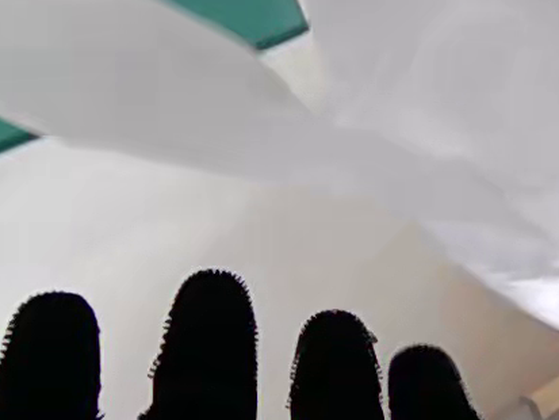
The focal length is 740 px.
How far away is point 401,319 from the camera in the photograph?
2.569 ft

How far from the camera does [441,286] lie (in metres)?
0.788

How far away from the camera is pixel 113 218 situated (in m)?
0.674

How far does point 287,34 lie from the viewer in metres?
0.347

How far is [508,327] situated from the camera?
81.5 cm

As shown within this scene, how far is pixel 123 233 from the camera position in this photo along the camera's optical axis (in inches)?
26.76

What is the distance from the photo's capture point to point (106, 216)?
2.203ft

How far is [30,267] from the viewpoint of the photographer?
0.656m

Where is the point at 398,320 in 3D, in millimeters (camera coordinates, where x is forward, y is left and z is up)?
(782, -129, -117)

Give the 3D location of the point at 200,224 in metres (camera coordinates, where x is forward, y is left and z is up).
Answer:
(0.701, 0.071, -0.013)

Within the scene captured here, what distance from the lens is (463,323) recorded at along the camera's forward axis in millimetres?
798

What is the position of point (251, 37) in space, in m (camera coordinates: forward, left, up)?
(0.336, 0.012, 0.078)
